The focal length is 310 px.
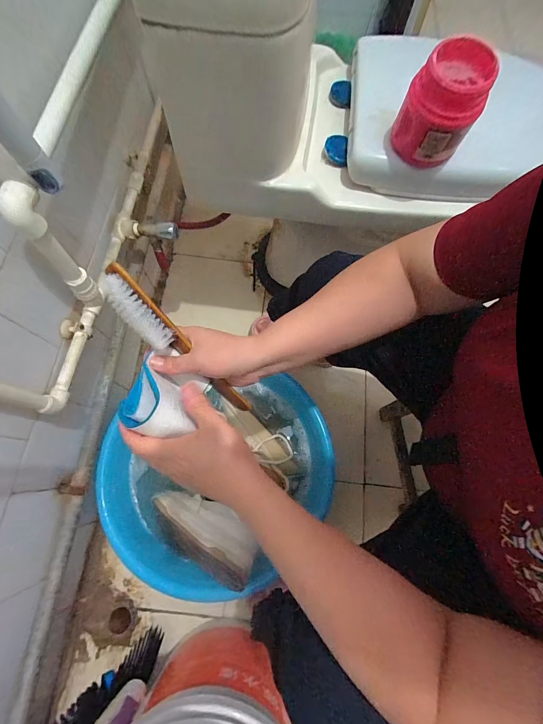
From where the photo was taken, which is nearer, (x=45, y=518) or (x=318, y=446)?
(x=45, y=518)

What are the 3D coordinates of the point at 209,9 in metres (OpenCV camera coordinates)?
(-0.061, -0.347, 0.303)

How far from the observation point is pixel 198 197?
1.746 ft

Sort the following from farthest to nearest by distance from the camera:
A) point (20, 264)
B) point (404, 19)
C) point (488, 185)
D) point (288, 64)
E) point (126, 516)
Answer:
point (404, 19) > point (126, 516) > point (488, 185) > point (20, 264) > point (288, 64)

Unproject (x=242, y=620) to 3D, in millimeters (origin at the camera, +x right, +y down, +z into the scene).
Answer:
(-62, 547, 652)

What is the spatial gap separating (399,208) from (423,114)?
0.13 m

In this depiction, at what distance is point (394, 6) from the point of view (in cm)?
72.6

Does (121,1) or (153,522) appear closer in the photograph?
(121,1)

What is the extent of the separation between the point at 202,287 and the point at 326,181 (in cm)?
60.7

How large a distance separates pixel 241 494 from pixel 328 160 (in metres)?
0.56

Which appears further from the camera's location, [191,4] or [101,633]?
[101,633]

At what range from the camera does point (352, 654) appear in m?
0.23

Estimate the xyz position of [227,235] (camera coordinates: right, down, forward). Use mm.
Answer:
(-136, -394, 959)

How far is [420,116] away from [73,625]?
1091 mm

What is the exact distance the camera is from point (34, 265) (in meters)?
0.45

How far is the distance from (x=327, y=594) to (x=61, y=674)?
0.74 meters

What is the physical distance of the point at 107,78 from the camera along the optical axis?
600mm

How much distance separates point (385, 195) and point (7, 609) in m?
0.87

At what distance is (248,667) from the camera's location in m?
0.49

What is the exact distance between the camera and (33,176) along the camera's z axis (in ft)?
1.15

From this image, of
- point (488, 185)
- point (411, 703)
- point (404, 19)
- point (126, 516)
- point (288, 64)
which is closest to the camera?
point (411, 703)

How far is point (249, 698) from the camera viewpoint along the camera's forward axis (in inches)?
16.19

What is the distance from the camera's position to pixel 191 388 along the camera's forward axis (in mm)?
300
